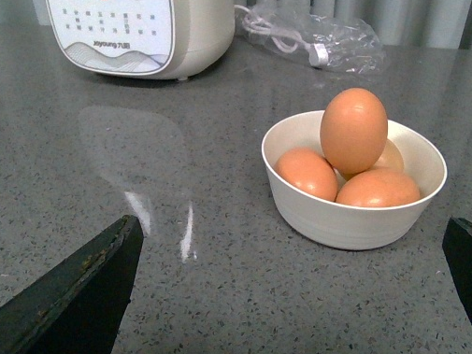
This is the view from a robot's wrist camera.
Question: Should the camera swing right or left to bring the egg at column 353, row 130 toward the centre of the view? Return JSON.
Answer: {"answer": "right"}

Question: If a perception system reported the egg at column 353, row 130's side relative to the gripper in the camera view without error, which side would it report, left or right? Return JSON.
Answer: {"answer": "right"}

